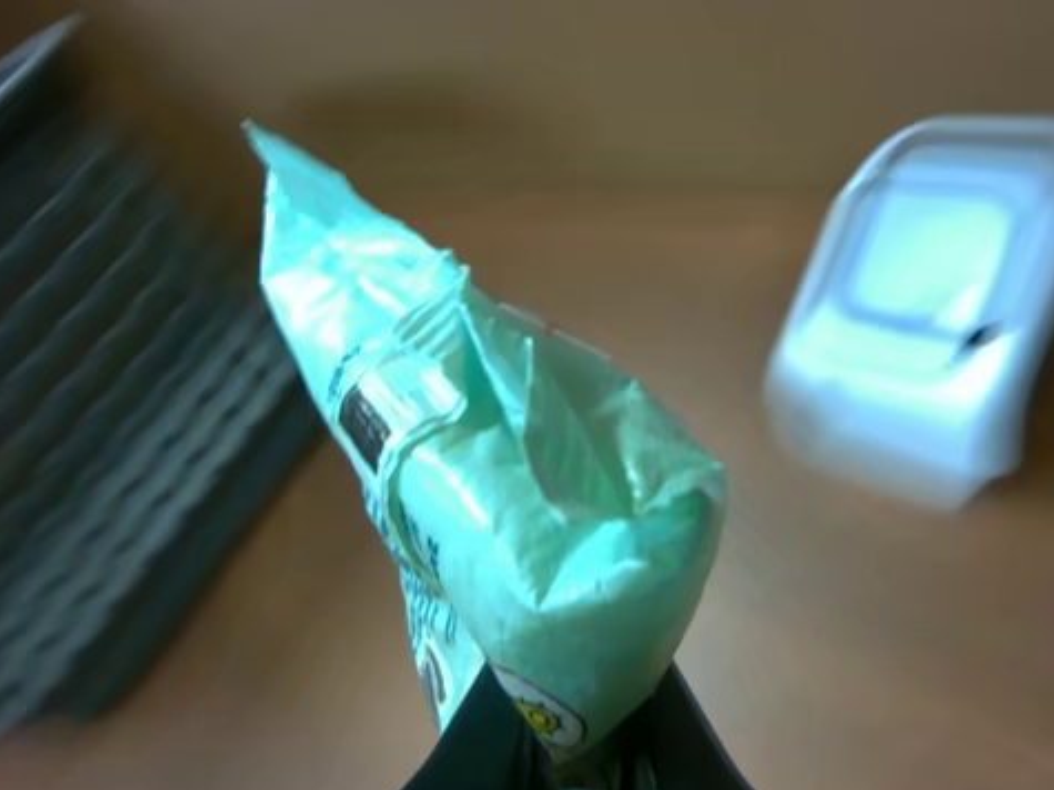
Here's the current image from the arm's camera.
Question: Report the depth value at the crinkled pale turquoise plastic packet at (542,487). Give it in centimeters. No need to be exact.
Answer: roughly 7 centimeters

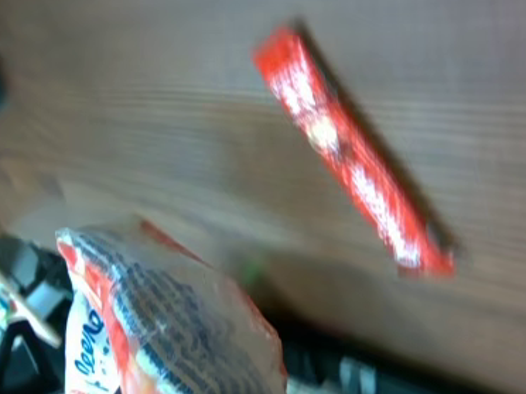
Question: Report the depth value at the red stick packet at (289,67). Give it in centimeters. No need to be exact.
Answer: roughly 22 centimeters

